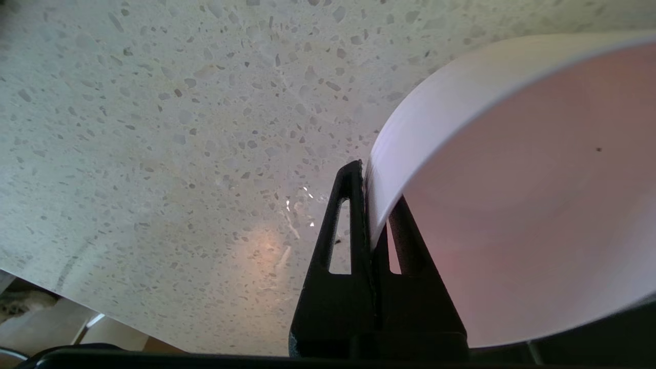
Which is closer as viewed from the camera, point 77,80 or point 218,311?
point 77,80

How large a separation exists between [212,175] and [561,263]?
0.527 ft

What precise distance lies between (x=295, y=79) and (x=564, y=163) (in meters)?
0.12

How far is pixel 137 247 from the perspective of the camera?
171 mm

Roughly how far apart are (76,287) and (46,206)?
61 millimetres

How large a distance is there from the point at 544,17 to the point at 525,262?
10.5cm

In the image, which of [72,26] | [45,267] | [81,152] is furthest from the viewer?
[45,267]

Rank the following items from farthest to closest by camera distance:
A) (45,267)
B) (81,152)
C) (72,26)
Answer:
(45,267)
(81,152)
(72,26)

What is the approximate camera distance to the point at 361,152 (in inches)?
5.62

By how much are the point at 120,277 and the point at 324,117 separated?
0.15 m

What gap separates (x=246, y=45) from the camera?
0.377ft

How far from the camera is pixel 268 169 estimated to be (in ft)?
0.48

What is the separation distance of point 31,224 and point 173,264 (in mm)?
67

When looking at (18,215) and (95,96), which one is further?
(18,215)

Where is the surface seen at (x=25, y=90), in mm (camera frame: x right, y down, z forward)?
(-110, -35, 120)

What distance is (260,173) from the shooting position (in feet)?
0.48

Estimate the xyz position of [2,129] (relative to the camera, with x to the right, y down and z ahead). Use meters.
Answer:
(-0.127, -0.023, 0.129)

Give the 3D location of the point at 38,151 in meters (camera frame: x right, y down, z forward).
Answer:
(-0.119, -0.015, 0.136)

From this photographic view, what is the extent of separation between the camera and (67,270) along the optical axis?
18.0 centimetres

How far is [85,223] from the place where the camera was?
15.9cm

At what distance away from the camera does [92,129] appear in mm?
131

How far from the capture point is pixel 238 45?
0.375ft
